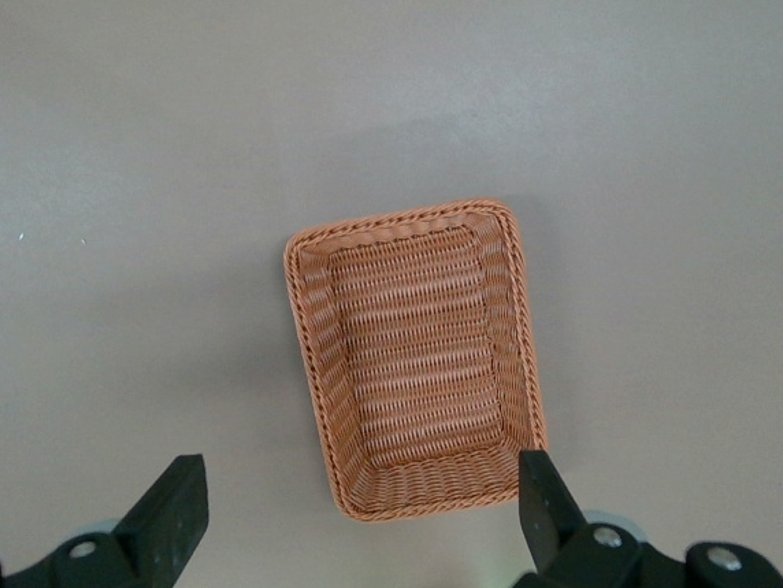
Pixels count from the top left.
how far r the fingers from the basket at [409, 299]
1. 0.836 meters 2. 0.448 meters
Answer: 2
